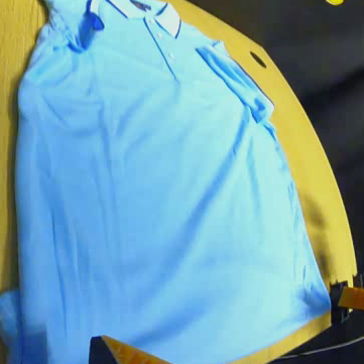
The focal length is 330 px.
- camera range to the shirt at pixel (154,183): 263 mm.
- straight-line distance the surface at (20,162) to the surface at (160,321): 155 mm.
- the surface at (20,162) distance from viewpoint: 180 mm.
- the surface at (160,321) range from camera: 209 mm.
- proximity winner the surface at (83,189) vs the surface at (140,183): The surface at (83,189).
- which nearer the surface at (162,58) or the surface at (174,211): The surface at (174,211).
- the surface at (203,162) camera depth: 327 mm.
